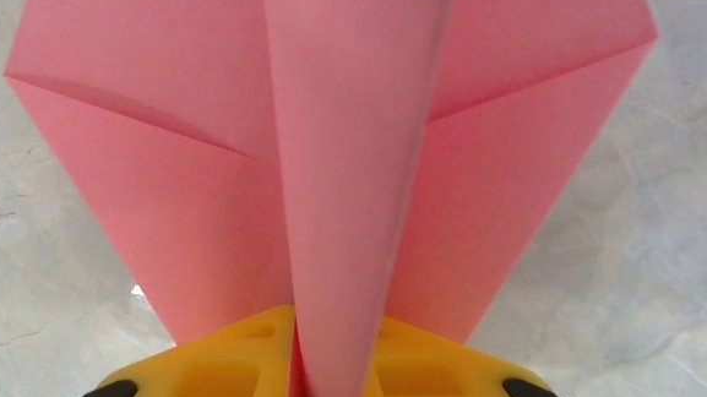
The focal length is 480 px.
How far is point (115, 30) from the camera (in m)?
0.081
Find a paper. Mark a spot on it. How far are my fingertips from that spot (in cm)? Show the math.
Where the fingertips would meet: at (316, 329), depth ≈ 9.3 cm
Paper: at (254, 30), depth ≈ 7.9 cm
Ahead = object depth − fingertip depth = 7.9 − 9.3 = -1.4 cm
Right of the fingertips ≈ -1.1 cm
Down from the fingertips ≈ -5.4 cm
Total distance = √(ahead² + right² + down²) = √((-1.4)² + (-1.1)² + (-5.4)²) = 5.7 cm
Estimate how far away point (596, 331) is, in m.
0.089
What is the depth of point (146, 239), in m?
0.091
